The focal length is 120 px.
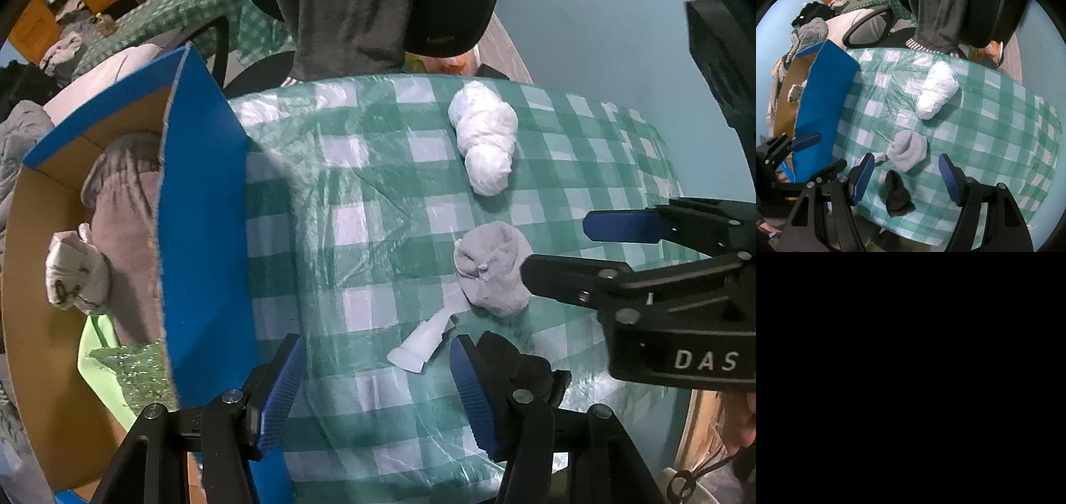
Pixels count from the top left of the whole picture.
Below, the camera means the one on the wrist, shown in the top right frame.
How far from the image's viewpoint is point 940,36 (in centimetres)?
37.5

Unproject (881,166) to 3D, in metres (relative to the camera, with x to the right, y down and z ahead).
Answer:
(-0.046, 0.077, 0.211)

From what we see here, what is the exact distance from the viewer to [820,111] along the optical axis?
0.185 metres

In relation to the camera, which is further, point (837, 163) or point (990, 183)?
point (990, 183)

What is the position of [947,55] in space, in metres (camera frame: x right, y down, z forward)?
(0.080, -0.138, 0.195)

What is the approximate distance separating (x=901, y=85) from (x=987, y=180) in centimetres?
23.6

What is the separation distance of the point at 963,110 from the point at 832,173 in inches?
8.29

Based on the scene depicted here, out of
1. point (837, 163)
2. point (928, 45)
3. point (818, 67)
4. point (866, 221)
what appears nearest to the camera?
point (837, 163)

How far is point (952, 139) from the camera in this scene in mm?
183

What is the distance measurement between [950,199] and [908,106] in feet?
0.604

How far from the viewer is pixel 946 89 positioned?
15.4 centimetres

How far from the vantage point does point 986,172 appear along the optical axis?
0.162 m

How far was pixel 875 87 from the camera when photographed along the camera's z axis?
226 millimetres

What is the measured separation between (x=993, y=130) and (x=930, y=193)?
15.5 cm

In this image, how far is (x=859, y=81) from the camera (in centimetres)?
23.9

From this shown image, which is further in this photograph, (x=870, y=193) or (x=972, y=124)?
(x=870, y=193)

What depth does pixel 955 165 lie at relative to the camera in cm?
17.8
